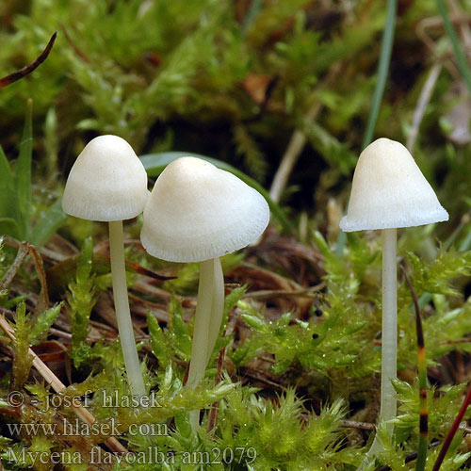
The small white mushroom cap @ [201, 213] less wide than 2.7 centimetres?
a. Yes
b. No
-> a
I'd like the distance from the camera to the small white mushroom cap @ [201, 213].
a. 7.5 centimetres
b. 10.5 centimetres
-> b
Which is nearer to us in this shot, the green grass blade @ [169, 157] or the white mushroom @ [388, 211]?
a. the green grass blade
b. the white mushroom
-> b
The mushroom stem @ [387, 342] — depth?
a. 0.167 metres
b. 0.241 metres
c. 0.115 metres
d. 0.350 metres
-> c
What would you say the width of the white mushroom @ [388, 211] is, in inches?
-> 0.5 inches
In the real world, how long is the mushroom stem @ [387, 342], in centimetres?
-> 3.2 centimetres
